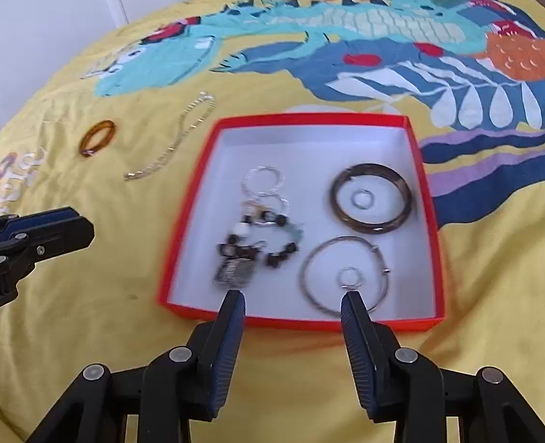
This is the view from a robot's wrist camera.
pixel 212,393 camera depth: 6 centimeters
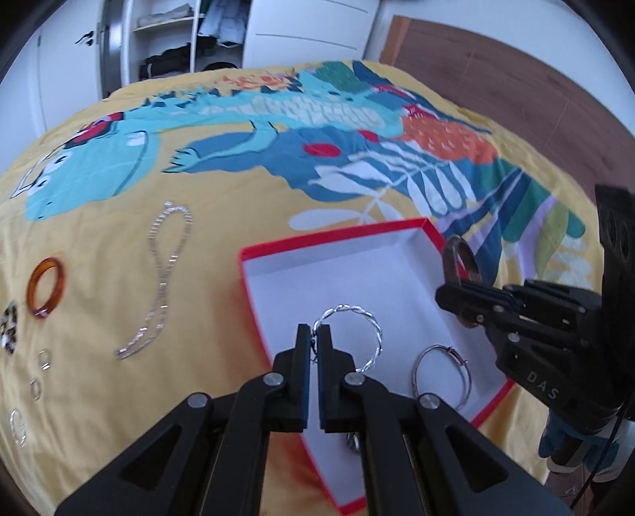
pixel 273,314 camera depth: 20 centimeters
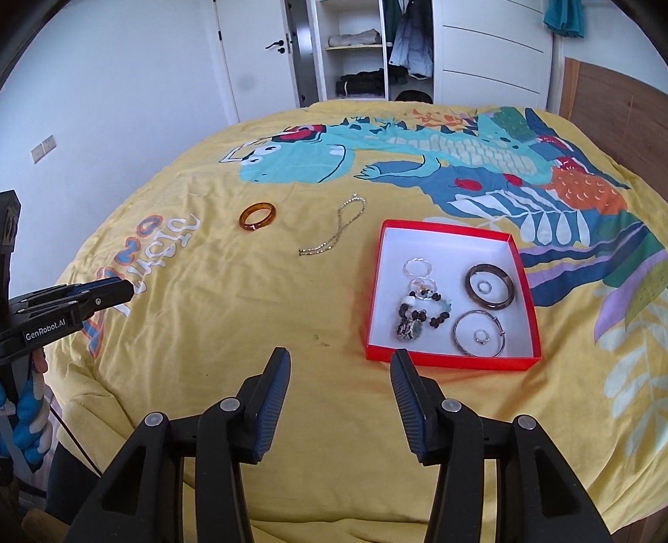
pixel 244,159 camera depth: 73 centimeters
